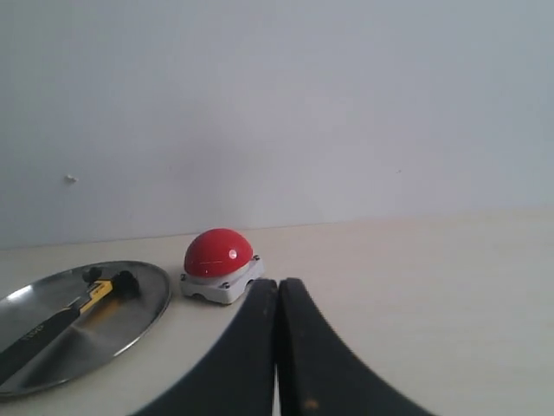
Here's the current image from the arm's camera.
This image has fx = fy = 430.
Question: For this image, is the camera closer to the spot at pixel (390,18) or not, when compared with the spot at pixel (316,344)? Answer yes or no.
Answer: No.

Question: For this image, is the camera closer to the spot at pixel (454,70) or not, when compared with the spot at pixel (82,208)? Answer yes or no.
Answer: Yes.

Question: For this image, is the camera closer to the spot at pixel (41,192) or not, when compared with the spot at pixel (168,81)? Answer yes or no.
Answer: No.

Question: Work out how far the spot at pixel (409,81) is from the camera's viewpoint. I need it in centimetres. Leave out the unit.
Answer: 61

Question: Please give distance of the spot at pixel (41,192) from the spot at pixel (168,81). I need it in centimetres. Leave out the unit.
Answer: 31

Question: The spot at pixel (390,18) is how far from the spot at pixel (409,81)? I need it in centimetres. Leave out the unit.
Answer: 9

